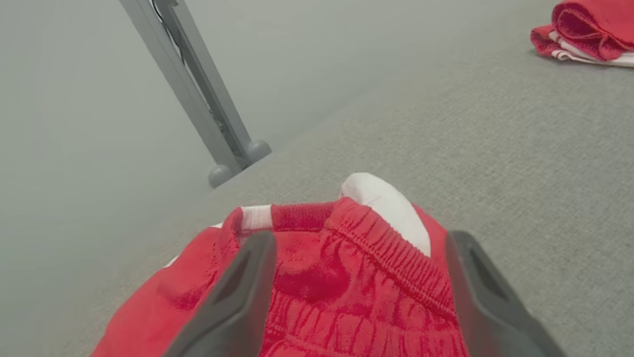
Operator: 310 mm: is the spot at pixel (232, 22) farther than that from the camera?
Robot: yep
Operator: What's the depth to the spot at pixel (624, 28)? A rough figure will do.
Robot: ~336 mm
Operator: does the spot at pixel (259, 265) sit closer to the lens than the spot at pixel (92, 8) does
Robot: yep
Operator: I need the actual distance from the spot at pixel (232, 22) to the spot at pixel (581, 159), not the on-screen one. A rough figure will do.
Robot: ~512 mm
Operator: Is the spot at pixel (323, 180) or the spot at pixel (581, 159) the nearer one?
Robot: the spot at pixel (581, 159)
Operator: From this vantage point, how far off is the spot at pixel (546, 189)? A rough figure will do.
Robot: ~249 mm
